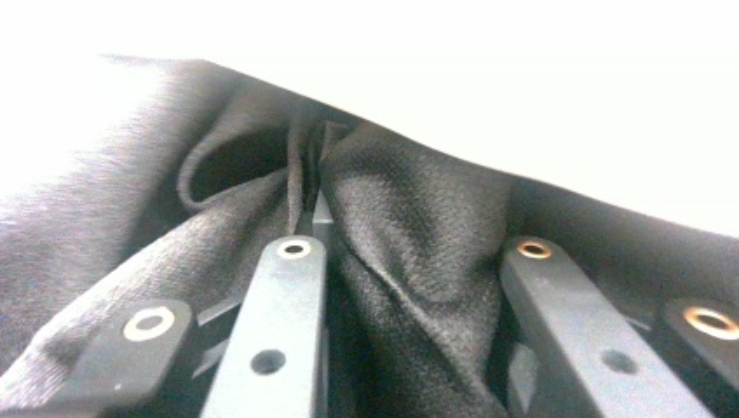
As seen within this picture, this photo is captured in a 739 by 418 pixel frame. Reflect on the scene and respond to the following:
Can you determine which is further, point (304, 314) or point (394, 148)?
point (394, 148)

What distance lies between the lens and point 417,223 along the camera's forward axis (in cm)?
8.8

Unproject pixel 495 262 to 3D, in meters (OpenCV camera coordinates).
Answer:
(0.029, 0.012, 0.086)

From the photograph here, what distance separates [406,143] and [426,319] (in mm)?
41

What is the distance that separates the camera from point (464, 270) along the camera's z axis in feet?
0.271

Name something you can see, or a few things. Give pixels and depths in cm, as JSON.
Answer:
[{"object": "black cloth", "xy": [410, 229], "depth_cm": 8.8}]

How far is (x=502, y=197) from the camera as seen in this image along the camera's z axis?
0.292ft

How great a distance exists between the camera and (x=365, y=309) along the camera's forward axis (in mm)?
85

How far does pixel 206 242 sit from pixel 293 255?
2.6 centimetres

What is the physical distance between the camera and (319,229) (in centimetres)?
9.3

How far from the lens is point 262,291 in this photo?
2.78 inches

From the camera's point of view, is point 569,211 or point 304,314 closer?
point 304,314

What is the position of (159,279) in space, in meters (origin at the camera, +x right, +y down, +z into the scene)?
(-0.047, 0.016, 0.084)

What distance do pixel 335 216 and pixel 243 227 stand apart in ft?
0.084

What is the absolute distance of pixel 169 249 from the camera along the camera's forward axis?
8.8 centimetres

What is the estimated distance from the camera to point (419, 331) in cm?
8.0

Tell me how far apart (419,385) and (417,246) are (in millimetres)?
29
